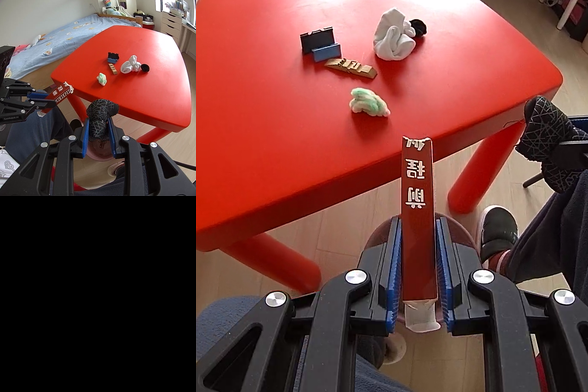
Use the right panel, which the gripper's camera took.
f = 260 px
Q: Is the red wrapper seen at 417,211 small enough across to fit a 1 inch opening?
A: Yes.
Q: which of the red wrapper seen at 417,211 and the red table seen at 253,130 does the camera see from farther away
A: The red table.
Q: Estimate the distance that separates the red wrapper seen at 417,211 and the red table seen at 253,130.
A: Approximately 0.186 metres.
